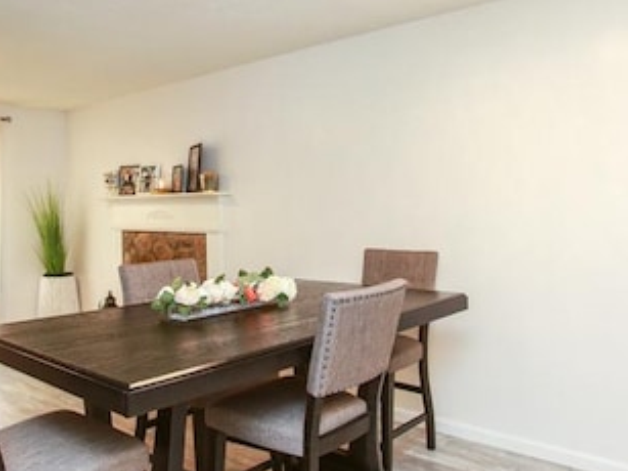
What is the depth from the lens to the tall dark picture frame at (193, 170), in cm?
452.3
